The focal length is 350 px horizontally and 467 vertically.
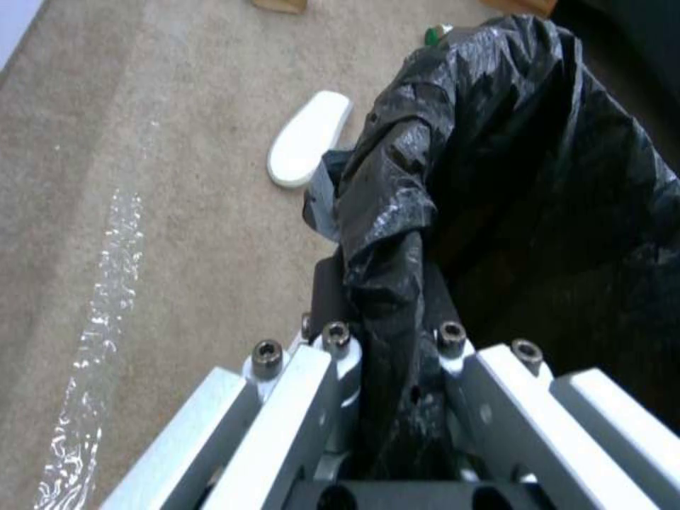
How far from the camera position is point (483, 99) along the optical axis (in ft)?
0.47

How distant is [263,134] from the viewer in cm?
66.5

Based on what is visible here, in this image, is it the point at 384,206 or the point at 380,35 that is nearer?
the point at 384,206

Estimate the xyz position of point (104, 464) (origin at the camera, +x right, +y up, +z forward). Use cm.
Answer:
(-25.6, -17.1, 37.3)

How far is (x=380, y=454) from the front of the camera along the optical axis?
9.3cm

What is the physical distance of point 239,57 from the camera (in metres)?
0.74

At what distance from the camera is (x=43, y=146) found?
50.5 cm

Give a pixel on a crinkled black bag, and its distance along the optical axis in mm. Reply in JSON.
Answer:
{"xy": [510, 177], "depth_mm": 177}

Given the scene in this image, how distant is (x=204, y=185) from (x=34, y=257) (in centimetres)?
23.0

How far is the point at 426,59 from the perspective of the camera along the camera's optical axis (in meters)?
0.14

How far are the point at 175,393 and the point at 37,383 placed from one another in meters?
0.14

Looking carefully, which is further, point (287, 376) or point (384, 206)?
point (384, 206)

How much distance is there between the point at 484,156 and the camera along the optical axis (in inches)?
6.46

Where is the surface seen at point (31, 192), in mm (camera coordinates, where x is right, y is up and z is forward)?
(-423, 64, 472)

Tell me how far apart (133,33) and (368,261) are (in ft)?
2.50

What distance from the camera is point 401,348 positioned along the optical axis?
9.6 centimetres

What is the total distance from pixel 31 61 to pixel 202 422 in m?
0.72

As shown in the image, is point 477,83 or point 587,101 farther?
point 587,101
